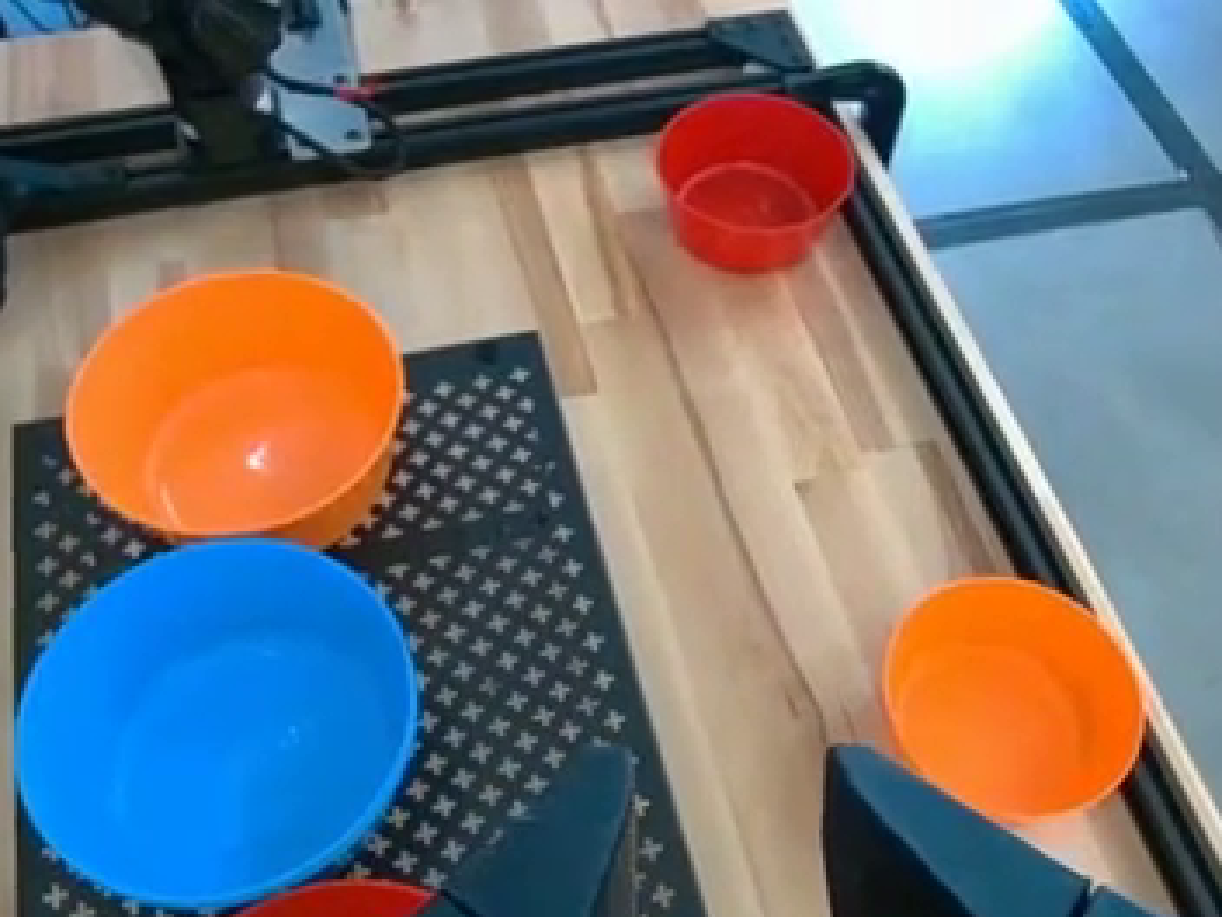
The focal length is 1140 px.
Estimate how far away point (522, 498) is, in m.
0.447
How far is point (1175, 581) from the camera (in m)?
1.579
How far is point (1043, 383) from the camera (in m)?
1.746
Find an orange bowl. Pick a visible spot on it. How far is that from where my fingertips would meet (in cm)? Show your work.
Where the fingertips would meet: pixel (758, 812), depth ~ 10.9 cm
Orange bowl: pixel (1011, 686), depth ~ 56.1 cm
Forward = object depth - fingertip depth = 56.1 - 10.9 = 45.2 cm
Right of the fingertips ~ 16.9 cm
Down from the fingertips ~ 1.5 cm
Straight-line distance = sqrt(forward**2 + right**2 + down**2) = sqrt(45.2**2 + 16.9**2 + 1.5**2) = 48.3 cm
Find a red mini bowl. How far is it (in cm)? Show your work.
Location: (758, 158)
Edge pixels: (664, 184), (852, 184)
Size in pixels = 852 - 664 = 188 px
True size ~ 11.7 cm
Distance = focal length * true size / size in pixels = 1140 * 11.7 / 188 = 70.9 cm
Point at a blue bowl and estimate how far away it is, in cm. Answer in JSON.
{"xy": [216, 696], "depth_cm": 38.5}
